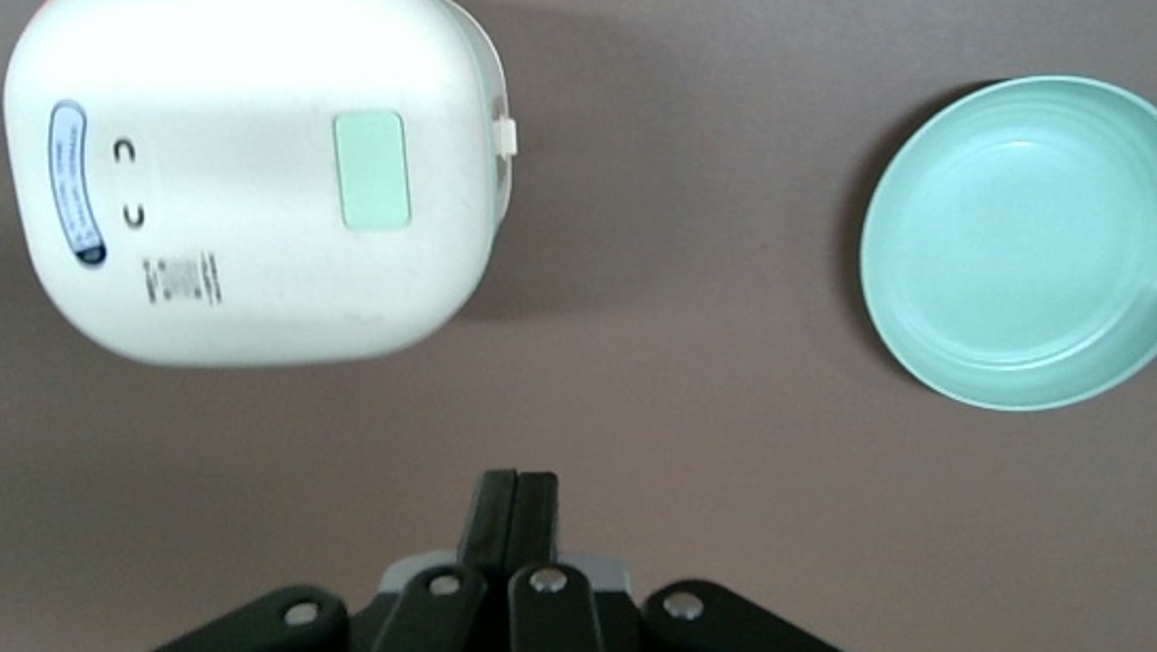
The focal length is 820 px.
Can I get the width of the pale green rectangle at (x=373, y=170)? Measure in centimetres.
2.6
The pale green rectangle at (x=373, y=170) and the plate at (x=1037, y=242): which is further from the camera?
plate
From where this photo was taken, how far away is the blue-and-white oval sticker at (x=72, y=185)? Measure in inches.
12.1
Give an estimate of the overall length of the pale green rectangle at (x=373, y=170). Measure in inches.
1.8
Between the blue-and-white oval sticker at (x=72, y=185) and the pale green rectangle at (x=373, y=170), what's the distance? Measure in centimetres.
11.5
